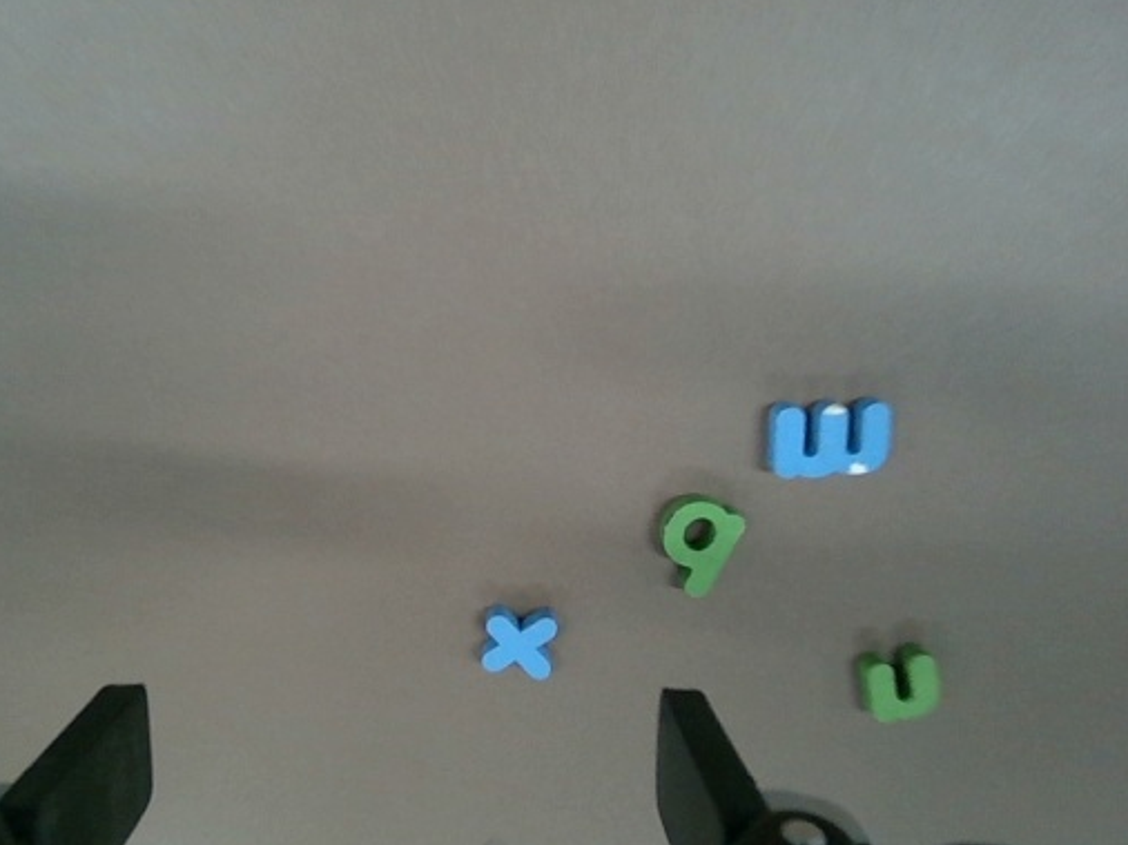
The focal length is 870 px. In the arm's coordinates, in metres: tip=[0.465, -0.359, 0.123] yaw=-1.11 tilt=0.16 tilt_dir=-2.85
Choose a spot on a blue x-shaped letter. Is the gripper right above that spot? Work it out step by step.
Blue x-shaped letter: pixel (518, 640)
Going straight down, the gripper lands at: (436, 500)
Gap right in the image ~ 0.027 m
Gap up in the image ~ -0.049 m
Image right, in the arm's axes = (cos(yaw), sin(yaw)) = (cos(-1.11), sin(-1.11)) = (0.445, -0.896)
Image up, in the arm's axes = (-sin(yaw), cos(yaw)) = (0.896, 0.445)
Move = gap right * image right + gap up * image up = 0.027 * (0.445, -0.896) + (-0.049) * (0.896, 0.445) = (-0.032, -0.046) m
New position = tip + move = (0.465, -0.359) + (-0.032, -0.046) = (0.433, -0.405) m
Distance to move = sqrt((-0.032)**2 + (-0.046)**2) = 0.056 m
Lined up (within 0.02 m)? 0.056 >= 0.02, so no
